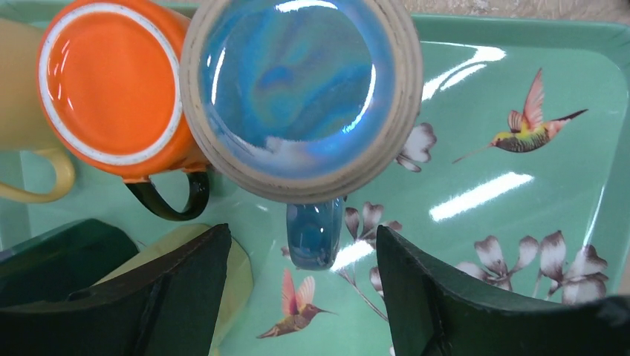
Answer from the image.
Which side of the yellow mug at 27,135 is its near side to the gripper, right or left, as the camera sees it? Return JSON.
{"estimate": "right"}
If only the left half of the picture were kept, would the yellow mug at 27,135 be cropped out? Return JSON.
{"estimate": "no"}
